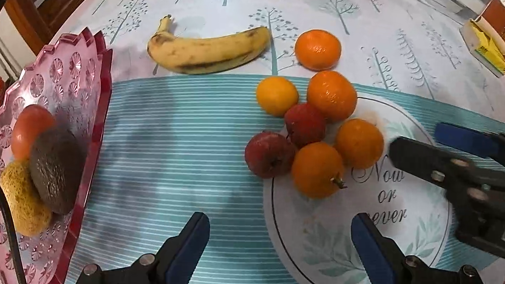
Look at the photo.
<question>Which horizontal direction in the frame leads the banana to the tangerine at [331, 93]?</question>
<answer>right</answer>
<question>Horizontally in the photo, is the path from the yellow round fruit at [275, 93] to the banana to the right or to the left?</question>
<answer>left</answer>
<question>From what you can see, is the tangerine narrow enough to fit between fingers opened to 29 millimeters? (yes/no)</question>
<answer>no</answer>
